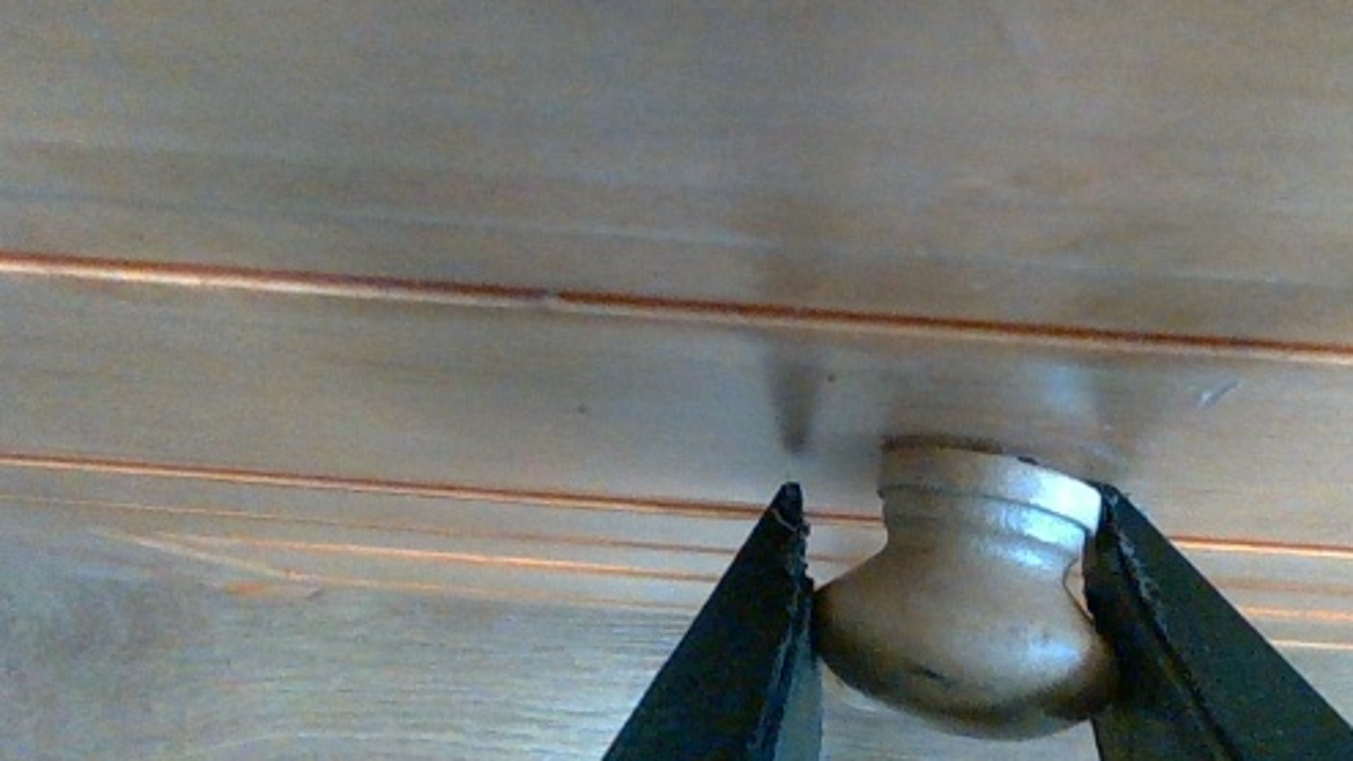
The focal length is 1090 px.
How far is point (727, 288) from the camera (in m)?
0.065
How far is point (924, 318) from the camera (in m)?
0.067
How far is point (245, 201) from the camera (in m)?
0.061
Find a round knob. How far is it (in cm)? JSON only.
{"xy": [957, 628], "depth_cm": 8.0}
